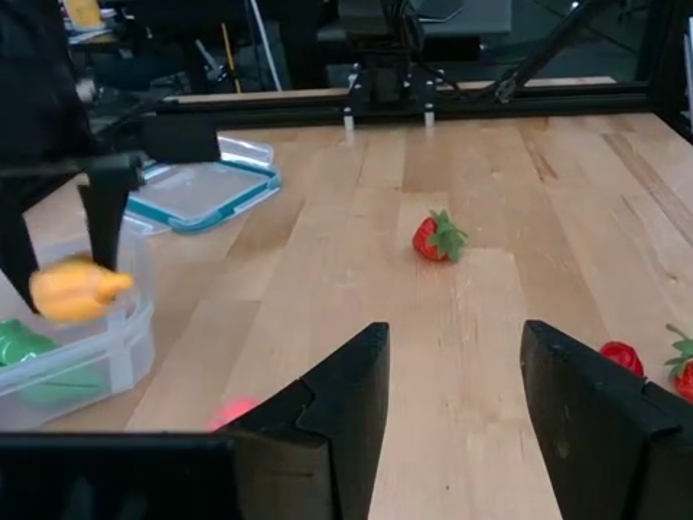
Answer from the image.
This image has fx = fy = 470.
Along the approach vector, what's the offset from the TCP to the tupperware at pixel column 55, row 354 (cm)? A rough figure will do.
10 cm
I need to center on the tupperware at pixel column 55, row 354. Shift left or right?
left
